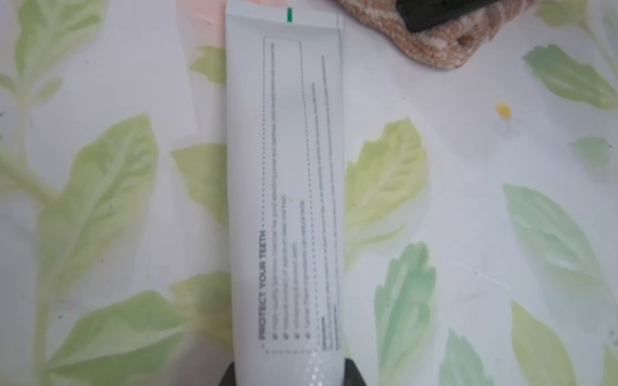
Query: Guess how far point x=552, y=352 is from the lens. Report lengths in cm.
Result: approximately 12.0 centimetres
Query: Guess how far point x=338, y=116 is from the lens. Report lengths in cm.
Result: approximately 11.7 centimetres
Query: Guess how far point x=299, y=55 is from the lens. Report lengths in cm.
Result: approximately 12.0 centimetres
Query: Guess how far point x=143, y=374 is from the lens. Report lengths in cm.
Result: approximately 8.9 centimetres
